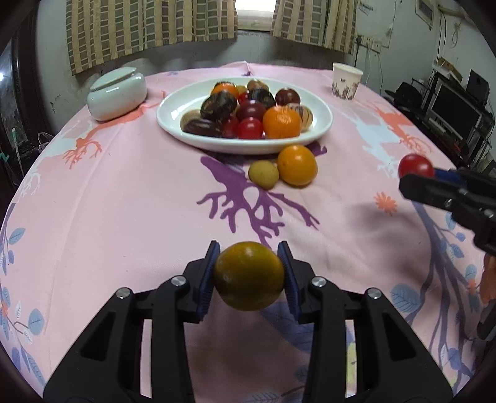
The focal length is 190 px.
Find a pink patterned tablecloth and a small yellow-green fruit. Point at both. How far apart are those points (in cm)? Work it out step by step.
Pink patterned tablecloth: at (124, 201), depth ≈ 16.1 cm
Small yellow-green fruit: at (263, 174), depth ≈ 16.7 cm
Offset in the image plane ≈ 13.9 cm
Depth offset = 16.7 − 16.1 = 0.6 cm
Total distance = √(offset in the image plane² + depth offset²) = √(13.9² + 0.6²) = 13.9 cm
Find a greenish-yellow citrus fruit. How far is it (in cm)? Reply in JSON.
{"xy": [249, 276], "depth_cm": 8.2}
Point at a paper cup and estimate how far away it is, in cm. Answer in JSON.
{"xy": [346, 81], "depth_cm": 31.3}
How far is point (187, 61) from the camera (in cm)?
76.9
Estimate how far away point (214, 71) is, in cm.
44.2
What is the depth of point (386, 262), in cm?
13.2
